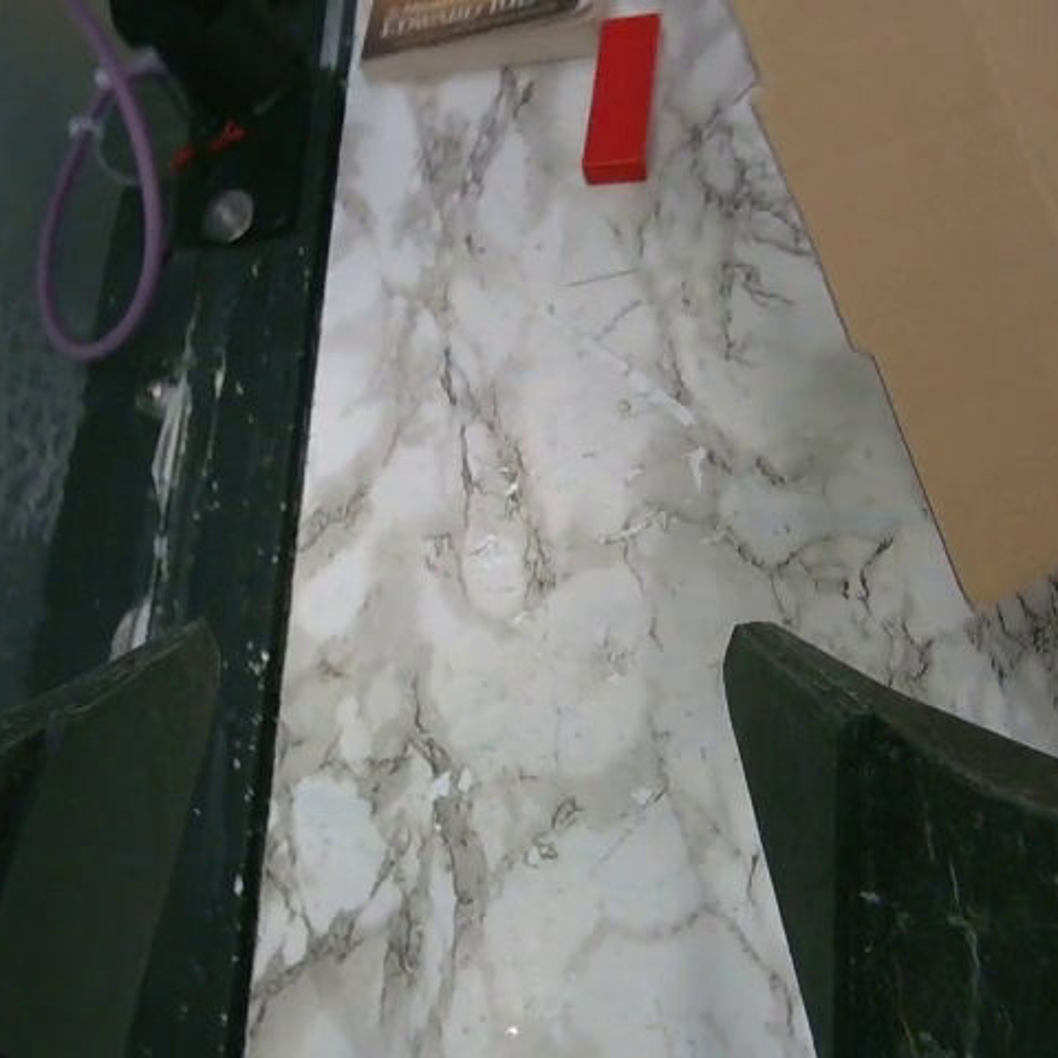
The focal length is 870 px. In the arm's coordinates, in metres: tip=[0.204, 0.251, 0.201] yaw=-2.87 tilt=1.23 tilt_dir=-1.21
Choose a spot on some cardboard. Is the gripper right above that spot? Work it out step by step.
Cardboard: at (997, 159)
Spot straight below the gripper: (607, 746)
Error right in the picture ≈ 0.115 m
Error up in the picture ≈ 0.115 m
Picture right, in the arm's axes = (cos(yaw), sin(yaw)) = (cos(-2.87), sin(-2.87)) = (-0.963, -0.268)
Picture up, in the arm's axes = (-sin(yaw), cos(yaw)) = (0.268, -0.963)
Move = error right × picture right + error up × picture up = 0.115 × (-0.963, -0.268) + 0.115 × (0.268, -0.963) = (-0.080, -0.142) m
Goal = tip + move = (0.204, 0.251) + (-0.080, -0.142) = (0.124, 0.109) m
Length of the move = √((-0.080)² + (-0.142)²) = 0.163 m
Lined up (within 0.02 m)? 0.163 ≥ 0.02, so no
